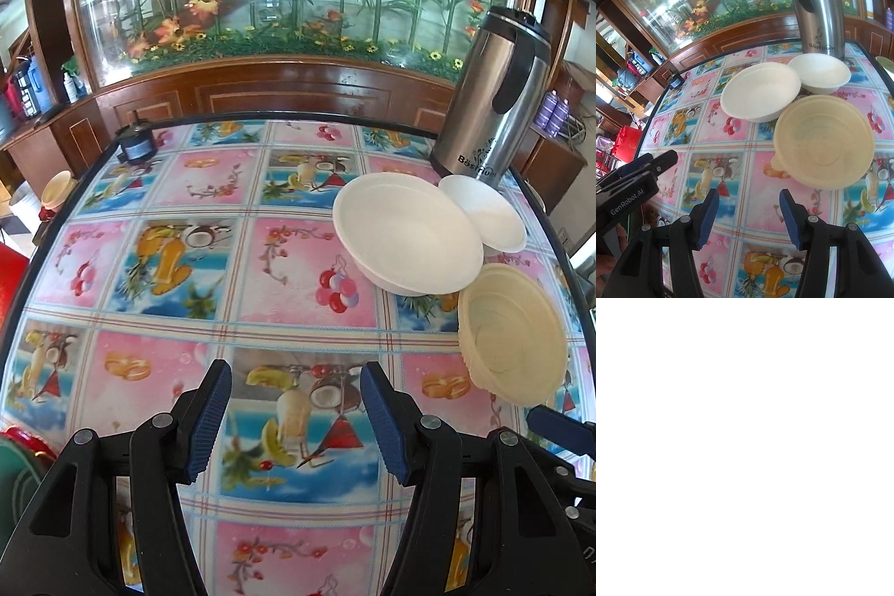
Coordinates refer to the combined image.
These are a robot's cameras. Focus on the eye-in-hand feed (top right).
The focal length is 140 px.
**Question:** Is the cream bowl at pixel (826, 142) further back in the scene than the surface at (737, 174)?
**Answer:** no

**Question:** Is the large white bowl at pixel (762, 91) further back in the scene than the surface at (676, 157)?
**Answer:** yes

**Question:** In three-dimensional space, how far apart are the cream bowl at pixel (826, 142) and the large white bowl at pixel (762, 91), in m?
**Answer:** 0.175 m

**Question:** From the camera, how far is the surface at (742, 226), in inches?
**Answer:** 7.7 in

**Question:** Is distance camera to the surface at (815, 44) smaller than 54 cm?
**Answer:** yes

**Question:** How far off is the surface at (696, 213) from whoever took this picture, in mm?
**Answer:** 83 mm

